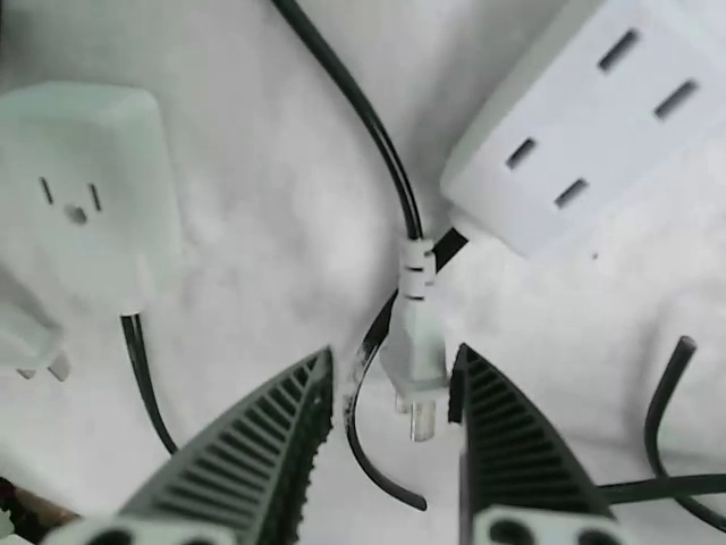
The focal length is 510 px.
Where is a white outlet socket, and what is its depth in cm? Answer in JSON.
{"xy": [591, 126], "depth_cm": 9.8}
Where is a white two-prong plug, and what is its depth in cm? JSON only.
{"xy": [415, 348], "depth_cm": 13.2}
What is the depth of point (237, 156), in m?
0.141
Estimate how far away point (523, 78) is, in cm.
10.5
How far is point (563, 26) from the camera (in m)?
0.101
